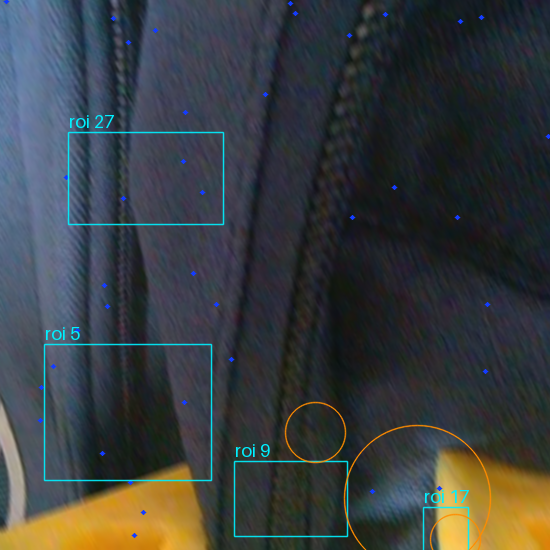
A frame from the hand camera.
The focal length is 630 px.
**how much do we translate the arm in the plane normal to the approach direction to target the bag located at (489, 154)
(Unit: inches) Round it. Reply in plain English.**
It needs 1 inch right and 2 inches up.

